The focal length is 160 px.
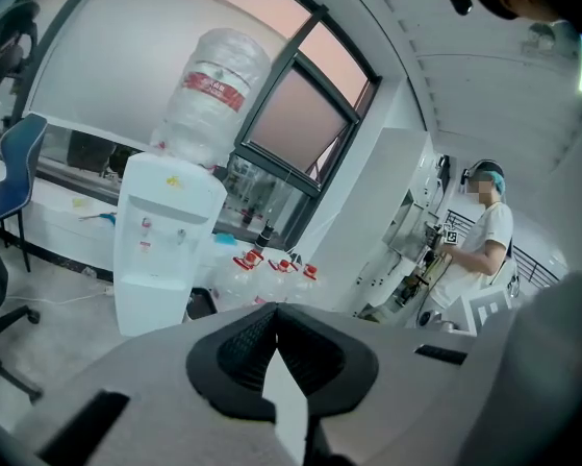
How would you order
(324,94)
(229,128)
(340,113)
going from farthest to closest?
(340,113), (324,94), (229,128)

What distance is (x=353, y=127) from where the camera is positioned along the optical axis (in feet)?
4.42

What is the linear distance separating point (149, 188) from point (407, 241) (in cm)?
161.9

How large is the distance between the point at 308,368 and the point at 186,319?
845 millimetres

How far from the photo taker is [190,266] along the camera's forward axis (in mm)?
502

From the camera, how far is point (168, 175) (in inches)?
12.98

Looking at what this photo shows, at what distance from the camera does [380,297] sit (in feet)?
6.11

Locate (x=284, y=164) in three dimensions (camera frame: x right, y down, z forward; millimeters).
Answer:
(-43, -542, 1175)

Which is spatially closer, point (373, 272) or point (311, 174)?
point (373, 272)

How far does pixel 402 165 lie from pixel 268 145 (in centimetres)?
103.9

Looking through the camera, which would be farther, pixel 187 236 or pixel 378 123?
pixel 378 123

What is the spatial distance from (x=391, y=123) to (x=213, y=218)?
176.6 centimetres

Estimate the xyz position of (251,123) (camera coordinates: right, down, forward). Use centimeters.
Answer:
(-25.2, -73.3, 89.6)

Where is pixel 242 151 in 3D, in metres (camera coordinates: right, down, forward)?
(-0.329, -0.560, 0.970)

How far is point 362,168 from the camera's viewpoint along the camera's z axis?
1.26 meters

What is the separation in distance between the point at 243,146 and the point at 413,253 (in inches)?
61.72

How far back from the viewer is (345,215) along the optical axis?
1.29 m

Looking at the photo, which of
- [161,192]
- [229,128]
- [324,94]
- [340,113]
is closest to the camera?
[161,192]

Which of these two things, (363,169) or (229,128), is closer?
(229,128)

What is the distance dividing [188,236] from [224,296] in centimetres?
50.5

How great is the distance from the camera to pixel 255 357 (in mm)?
81

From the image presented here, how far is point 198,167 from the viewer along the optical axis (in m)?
0.44

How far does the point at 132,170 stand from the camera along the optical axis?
27.0 cm
